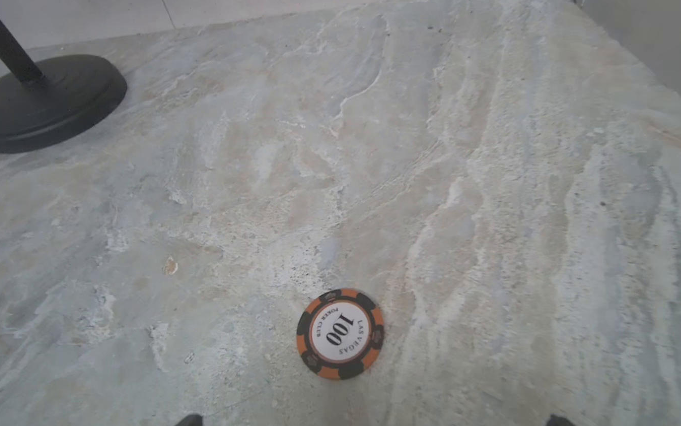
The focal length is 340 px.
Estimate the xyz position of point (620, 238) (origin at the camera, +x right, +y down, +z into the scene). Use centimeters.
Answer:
(14.7, 1.3, 16.4)

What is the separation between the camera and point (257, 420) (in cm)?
13.8

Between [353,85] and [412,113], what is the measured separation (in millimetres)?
63

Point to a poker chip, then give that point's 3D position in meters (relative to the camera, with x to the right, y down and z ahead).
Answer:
(341, 334), at (0.001, 0.053, 0.156)

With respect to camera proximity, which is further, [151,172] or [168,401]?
[151,172]

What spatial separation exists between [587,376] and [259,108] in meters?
0.270

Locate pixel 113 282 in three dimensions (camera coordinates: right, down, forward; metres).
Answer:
(-0.123, 0.036, 0.198)

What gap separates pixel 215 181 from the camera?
24.1 centimetres

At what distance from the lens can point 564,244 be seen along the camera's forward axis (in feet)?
0.548

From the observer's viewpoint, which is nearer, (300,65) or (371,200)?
(371,200)

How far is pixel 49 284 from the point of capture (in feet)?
0.670

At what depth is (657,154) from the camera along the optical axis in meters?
0.199

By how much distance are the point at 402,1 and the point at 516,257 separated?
334mm

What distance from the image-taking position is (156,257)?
0.205 metres

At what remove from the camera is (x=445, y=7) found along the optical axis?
1.209ft

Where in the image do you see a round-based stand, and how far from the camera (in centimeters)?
(43, 103), 30.8 centimeters

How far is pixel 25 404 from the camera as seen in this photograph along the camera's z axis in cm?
16.0

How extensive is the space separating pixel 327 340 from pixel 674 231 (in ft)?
0.614

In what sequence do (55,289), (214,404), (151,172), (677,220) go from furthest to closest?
(151,172) → (55,289) → (677,220) → (214,404)
